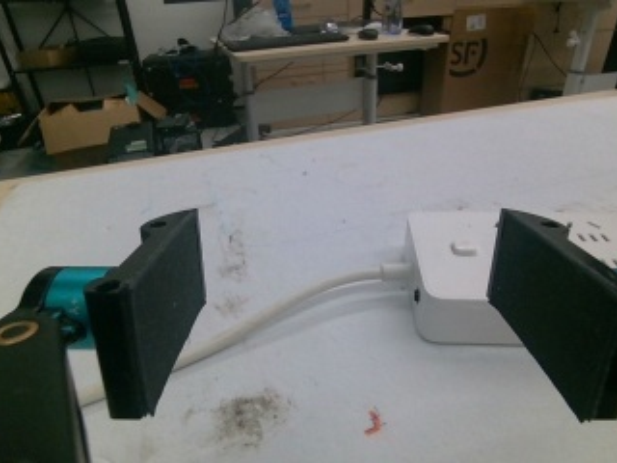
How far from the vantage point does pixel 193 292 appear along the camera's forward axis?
0.328 ft

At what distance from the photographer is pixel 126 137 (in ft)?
5.189

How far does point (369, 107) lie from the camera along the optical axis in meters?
2.003

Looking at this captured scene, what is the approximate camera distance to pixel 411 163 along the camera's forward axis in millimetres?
418

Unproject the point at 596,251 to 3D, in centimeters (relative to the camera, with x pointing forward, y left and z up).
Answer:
(22.5, -15.7, -1.1)

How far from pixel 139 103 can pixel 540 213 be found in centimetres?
241.7

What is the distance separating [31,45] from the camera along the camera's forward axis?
268.4 centimetres

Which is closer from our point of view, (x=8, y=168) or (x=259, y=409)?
(x=259, y=409)

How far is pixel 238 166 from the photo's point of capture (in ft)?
1.410

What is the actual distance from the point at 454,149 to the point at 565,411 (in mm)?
316

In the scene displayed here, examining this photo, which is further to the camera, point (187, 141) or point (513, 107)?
point (187, 141)

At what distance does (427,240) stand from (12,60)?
326.4 cm

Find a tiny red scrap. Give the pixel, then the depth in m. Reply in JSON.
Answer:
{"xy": [375, 423], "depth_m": 0.177}

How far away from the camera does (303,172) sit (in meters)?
0.409

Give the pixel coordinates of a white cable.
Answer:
[284,307]

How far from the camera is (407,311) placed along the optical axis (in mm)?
235

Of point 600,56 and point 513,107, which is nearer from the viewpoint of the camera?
point 513,107

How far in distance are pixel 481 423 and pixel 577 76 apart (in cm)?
241.5

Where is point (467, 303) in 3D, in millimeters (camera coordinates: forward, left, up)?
(198, -75, -34)
